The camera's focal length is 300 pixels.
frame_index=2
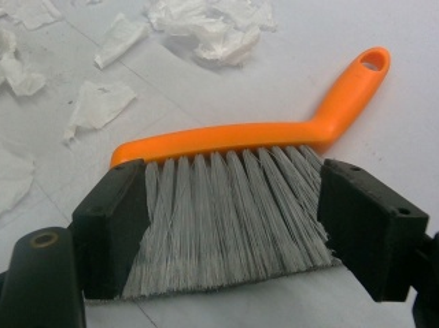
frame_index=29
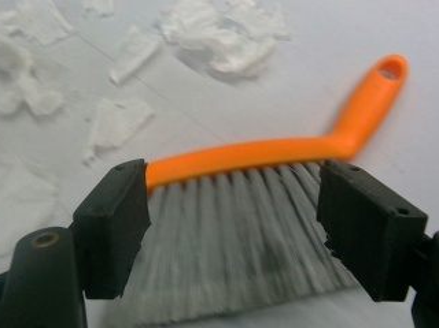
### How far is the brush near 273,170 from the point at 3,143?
Approximately 157 millimetres

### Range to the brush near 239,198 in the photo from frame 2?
Approximately 138 millimetres

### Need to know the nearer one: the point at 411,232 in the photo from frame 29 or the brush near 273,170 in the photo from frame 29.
The point at 411,232 in the photo from frame 29

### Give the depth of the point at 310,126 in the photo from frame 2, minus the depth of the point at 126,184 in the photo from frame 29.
83 millimetres

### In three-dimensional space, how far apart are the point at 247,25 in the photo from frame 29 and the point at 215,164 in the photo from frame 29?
Approximately 146 millimetres

